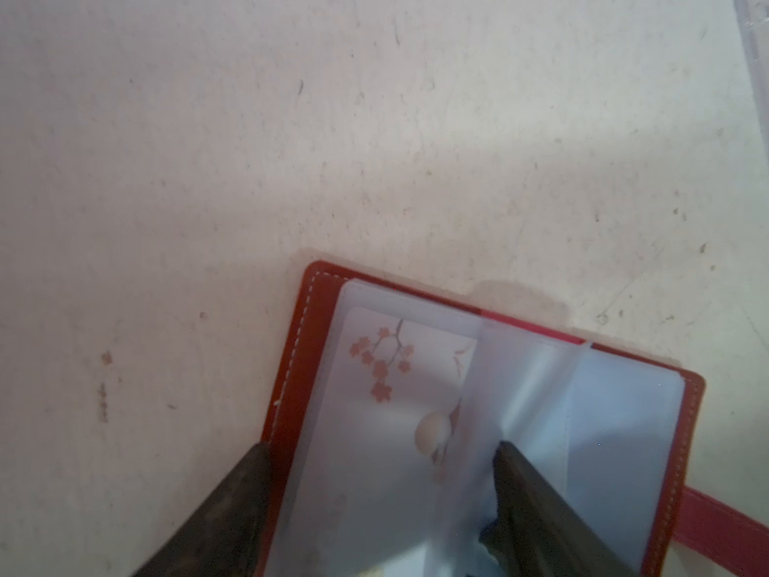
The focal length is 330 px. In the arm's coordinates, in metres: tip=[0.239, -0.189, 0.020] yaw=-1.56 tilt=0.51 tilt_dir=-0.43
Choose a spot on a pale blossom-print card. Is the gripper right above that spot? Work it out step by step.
Pale blossom-print card: pixel (371, 466)
Spot straight below the gripper: (377, 461)
Gap right in the picture ≈ -0.002 m
Gap up in the picture ≈ -0.002 m
Picture right, in the arm's axes = (cos(yaw), sin(yaw)) = (cos(-1.56), sin(-1.56)) = (0.011, -1.000)
Picture up, in the arm's axes = (-sin(yaw), cos(yaw)) = (1.000, 0.011)
Move = gap right × picture right + gap up × picture up = -0.002 × (0.011, -1.000) + (-0.002) × (1.000, 0.011) = (-0.002, 0.002) m
Goal = tip + move = (0.239, -0.189) + (-0.002, 0.002) = (0.237, -0.187) m
Length of the move = √((-0.002)² + 0.002²) = 0.003 m
Lined up (within 0.02 m)? 0.003 < 0.02, so yes
